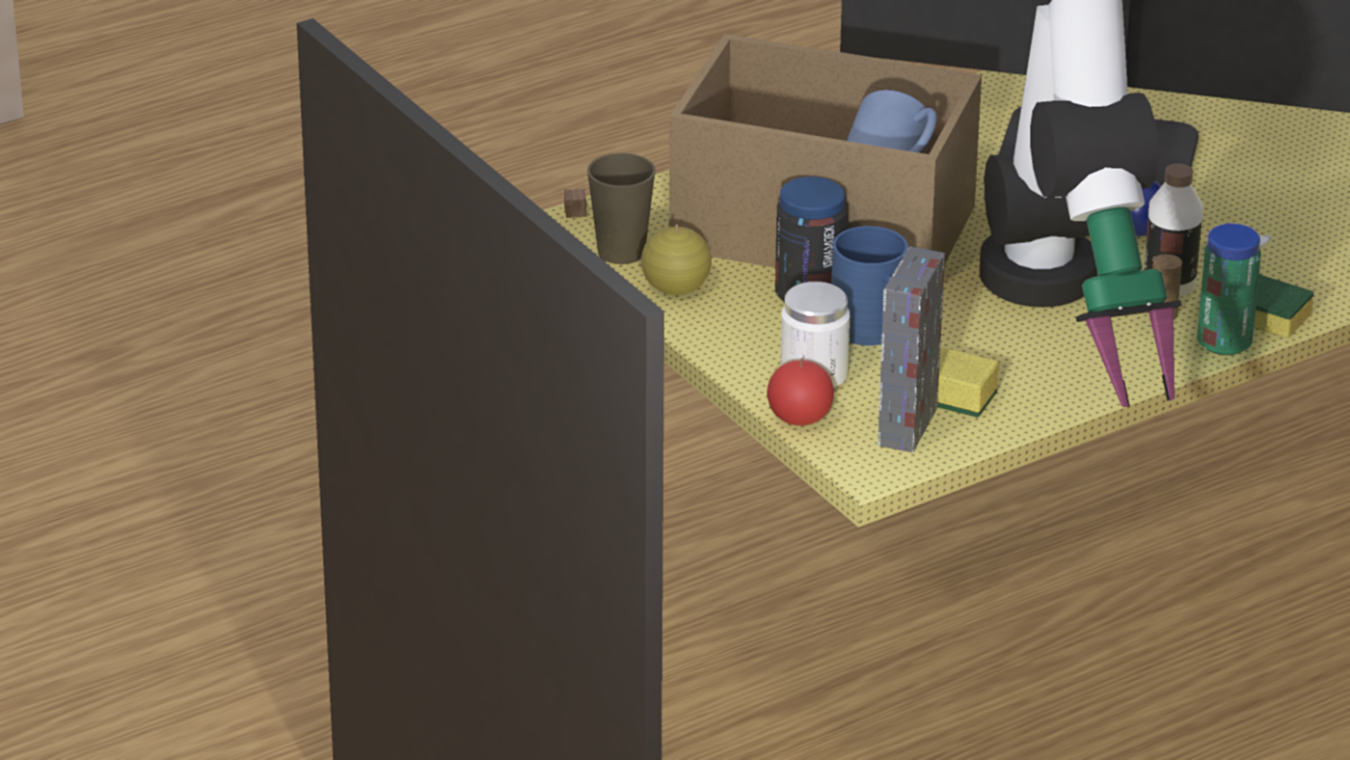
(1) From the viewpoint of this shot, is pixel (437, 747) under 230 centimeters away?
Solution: no
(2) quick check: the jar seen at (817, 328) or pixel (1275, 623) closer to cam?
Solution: the jar seen at (817, 328)
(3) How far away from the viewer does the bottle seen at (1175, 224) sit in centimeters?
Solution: roughly 444 centimeters
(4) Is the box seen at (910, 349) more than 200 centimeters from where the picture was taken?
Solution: yes
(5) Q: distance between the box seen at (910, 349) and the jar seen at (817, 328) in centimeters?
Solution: roughly 15 centimeters
